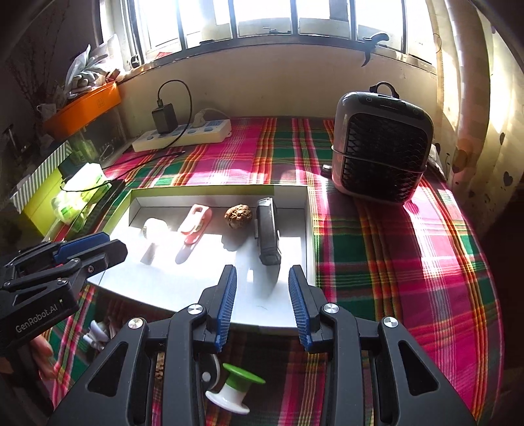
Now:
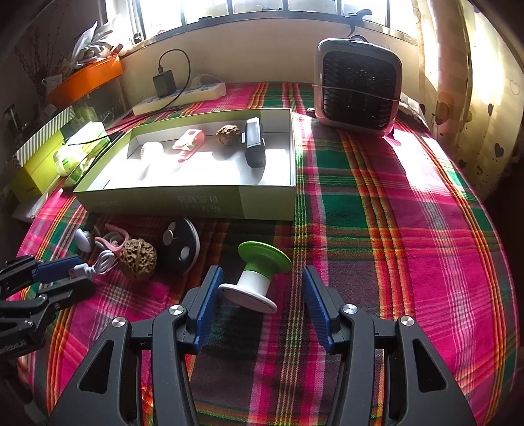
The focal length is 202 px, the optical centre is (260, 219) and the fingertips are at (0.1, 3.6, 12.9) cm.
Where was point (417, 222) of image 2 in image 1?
[422, 319]
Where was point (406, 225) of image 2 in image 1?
[412, 325]
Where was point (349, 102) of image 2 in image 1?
[371, 172]
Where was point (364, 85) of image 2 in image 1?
[389, 154]
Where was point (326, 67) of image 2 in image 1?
[350, 132]
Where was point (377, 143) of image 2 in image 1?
[395, 214]
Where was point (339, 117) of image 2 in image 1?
[358, 189]
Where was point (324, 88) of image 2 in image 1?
[345, 157]
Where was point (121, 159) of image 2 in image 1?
[123, 226]
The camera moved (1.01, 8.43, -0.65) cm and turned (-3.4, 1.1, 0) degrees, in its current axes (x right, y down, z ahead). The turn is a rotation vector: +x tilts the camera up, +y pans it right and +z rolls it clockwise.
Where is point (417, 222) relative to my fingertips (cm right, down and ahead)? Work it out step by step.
Match in image 1: (422, 319)
Lens distortion: too large to triangulate
Estimated depth ≈ 14.3 cm
Right of the camera ≈ 14.3 cm
Down from the camera ≈ 0.3 cm
Offset = (right, down, depth) - fingertips = (14.3, 0.3, 14.3) - (0.1, 3.6, 12.9) = (14.2, -3.3, 1.4) cm
Between the fingers? no
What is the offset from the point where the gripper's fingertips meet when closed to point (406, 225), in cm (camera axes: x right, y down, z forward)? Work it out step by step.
Match in image 1: (412, 325)
Lens distortion: too large to triangulate
Estimated depth ≈ 14.2 cm
Right of the camera ≈ 12.7 cm
Down from the camera ≈ 0.5 cm
Offset = (right, down, depth) - fingertips = (12.7, 0.5, 14.2) - (0.1, 3.6, 12.9) = (12.6, -3.1, 1.3) cm
Between the fingers? no
